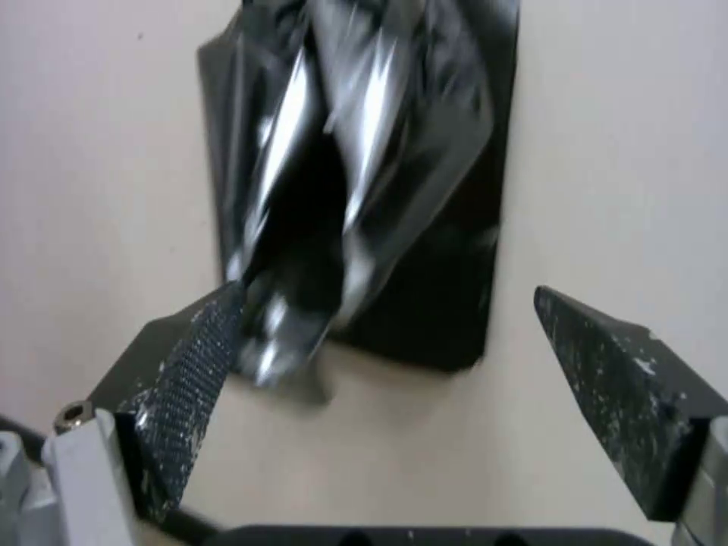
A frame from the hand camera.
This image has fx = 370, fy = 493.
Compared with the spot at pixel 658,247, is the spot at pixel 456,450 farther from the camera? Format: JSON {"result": true}
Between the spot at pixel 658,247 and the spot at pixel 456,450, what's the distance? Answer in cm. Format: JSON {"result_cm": 27.5}
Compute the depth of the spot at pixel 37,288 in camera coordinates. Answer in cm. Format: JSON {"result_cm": 70.4}
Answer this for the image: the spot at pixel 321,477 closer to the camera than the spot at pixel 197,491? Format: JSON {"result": true}
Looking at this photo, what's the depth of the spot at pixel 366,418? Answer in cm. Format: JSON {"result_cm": 50.5}
